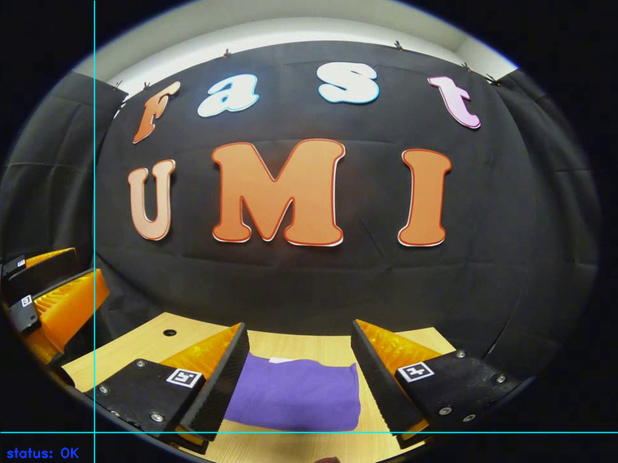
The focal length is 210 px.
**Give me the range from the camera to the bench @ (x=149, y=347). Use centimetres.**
39.6cm.

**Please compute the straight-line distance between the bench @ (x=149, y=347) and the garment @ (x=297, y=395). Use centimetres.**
47.8cm.

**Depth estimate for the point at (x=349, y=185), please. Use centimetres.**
48.4cm.

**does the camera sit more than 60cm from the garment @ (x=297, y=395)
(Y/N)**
N.

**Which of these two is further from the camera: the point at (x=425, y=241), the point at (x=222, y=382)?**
The point at (x=425, y=241).

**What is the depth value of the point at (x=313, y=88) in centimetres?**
44.9cm.

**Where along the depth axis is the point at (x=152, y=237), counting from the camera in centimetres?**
55.1cm.

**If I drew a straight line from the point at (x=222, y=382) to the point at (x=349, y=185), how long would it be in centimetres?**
48.5cm.

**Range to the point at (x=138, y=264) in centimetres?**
58.1cm.

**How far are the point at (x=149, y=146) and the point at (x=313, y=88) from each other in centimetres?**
58.4cm.

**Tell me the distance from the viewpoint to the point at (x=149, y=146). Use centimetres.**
50.9cm.

